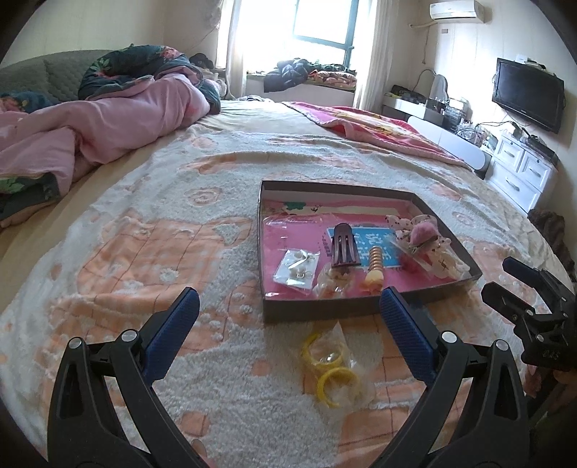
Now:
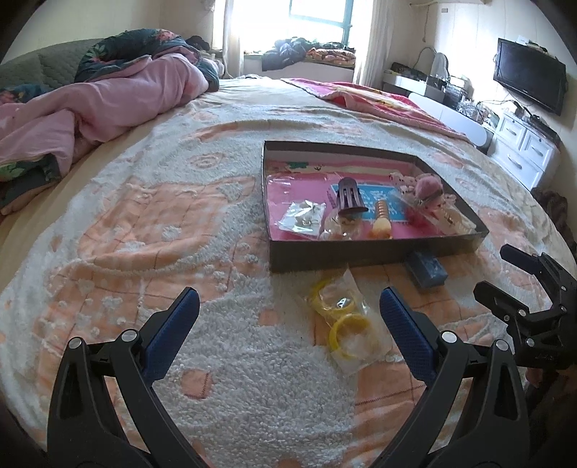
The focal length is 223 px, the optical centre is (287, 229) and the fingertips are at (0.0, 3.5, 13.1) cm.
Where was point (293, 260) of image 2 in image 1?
[285, 315]
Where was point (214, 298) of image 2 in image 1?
[211, 347]
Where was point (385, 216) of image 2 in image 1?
[378, 267]
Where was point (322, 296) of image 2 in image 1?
[312, 351]
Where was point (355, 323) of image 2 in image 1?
[341, 376]
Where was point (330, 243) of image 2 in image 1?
[322, 302]
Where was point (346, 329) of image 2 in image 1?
[332, 382]
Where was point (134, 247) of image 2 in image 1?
[133, 288]
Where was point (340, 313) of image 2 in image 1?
[327, 367]
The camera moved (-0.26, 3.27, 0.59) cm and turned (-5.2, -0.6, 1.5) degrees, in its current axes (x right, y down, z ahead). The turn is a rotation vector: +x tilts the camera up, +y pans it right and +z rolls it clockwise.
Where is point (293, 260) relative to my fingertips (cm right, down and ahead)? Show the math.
In image 1: (285, 315)
Lens distortion: too large to triangulate
Depth ≈ 19.0 cm
Right of the camera = (x - centre x) * depth / focal length = (293 - 287) * 19.0 / 223 = 0.5 cm
Down from the camera = (y - centre y) * depth / focal length = (260 - 229) * 19.0 / 223 = 2.6 cm
From the fingertips = (right, down, depth) - fingertips = (0.5, 2.6, 19.0) - (0.0, 3.5, 13.1) = (0.5, -0.9, 5.9) cm
If I closed now, would that point be between the fingertips? no
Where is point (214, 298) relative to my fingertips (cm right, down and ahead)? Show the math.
In image 1: (211, 347)
Lens distortion: too large to triangulate
Depth ≈ 17.2 cm
Right of the camera ≈ -6.1 cm
Down from the camera ≈ 5.7 cm
From the fingertips = (right, down, depth) - fingertips = (-6.1, 5.7, 17.2) - (0.0, 3.5, 13.1) = (-6.1, 2.2, 4.1) cm
If I closed now, would that point be between the fingertips? no
